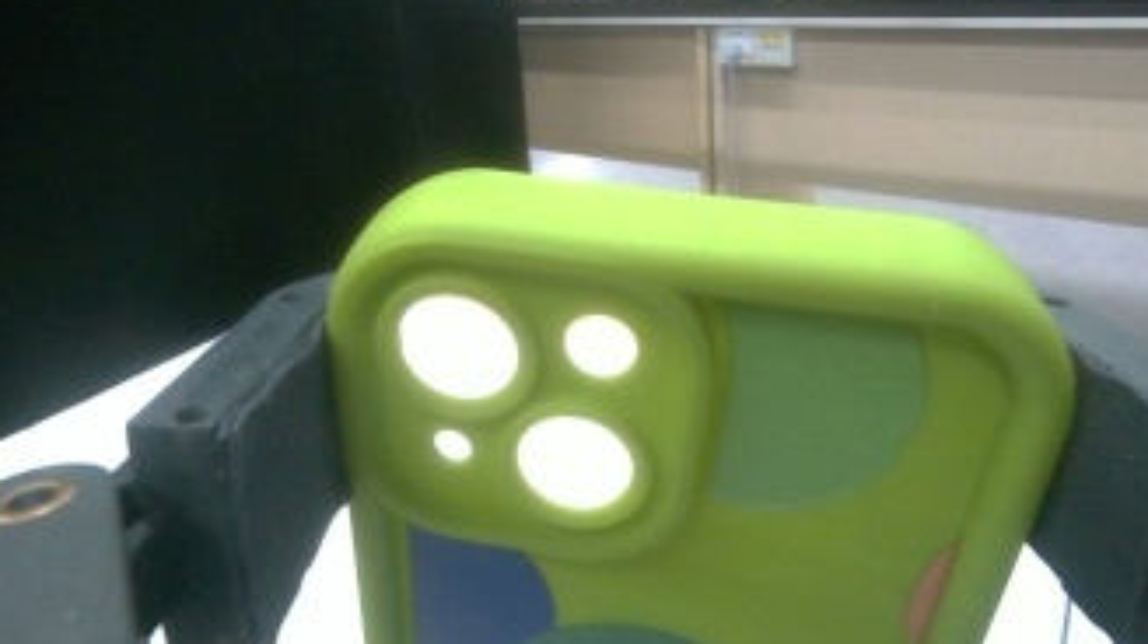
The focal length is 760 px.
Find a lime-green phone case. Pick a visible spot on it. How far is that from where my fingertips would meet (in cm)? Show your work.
Where the fingertips would meet: at (647, 319), depth ≈ 11.2 cm
Lime-green phone case: at (708, 404), depth ≈ 8.1 cm
Forward = object depth − fingertip depth = 8.1 − 11.2 = -3.1 cm
Right of the fingertips ≈ 0.4 cm
Down from the fingertips ≈ 0.7 cm
Straight-line distance = √(forward² + right² + down²) = √((-3.1)² + 0.4² + 0.7²) = 3.2 cm
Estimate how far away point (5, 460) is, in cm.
44.3
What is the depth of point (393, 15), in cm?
148.4
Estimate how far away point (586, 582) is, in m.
0.090
